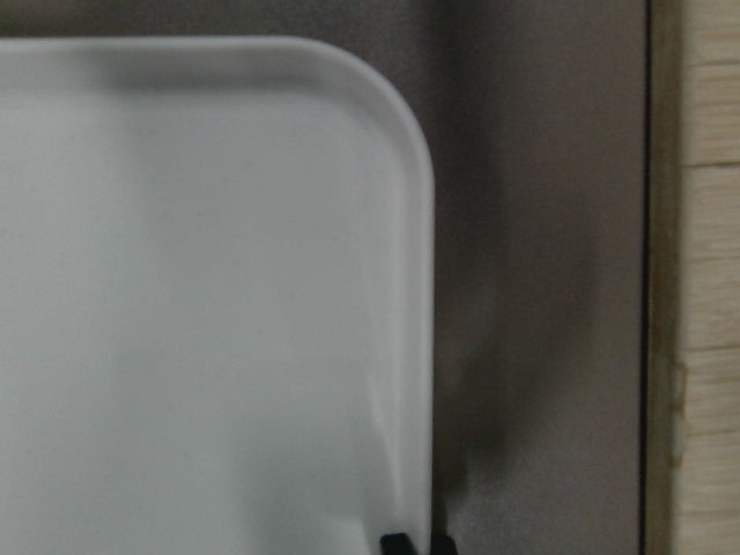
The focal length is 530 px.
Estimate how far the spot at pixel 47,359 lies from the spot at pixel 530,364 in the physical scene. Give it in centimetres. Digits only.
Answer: 12.9
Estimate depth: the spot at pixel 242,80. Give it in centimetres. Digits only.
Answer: 13.1
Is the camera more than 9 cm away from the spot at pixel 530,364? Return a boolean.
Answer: true
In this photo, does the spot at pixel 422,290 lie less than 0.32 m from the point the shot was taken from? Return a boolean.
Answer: true
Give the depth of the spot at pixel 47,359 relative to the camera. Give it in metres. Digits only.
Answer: 0.140
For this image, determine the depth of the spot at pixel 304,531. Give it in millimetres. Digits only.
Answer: 149
